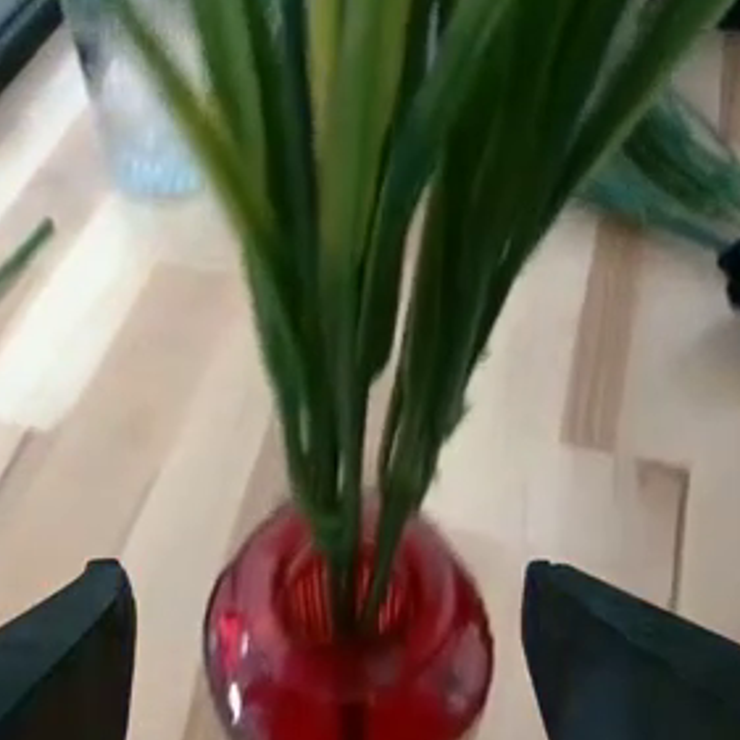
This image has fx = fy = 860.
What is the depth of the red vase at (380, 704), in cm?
14.0
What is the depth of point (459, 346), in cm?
8.9
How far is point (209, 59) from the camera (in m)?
0.07
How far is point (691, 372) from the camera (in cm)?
30.9
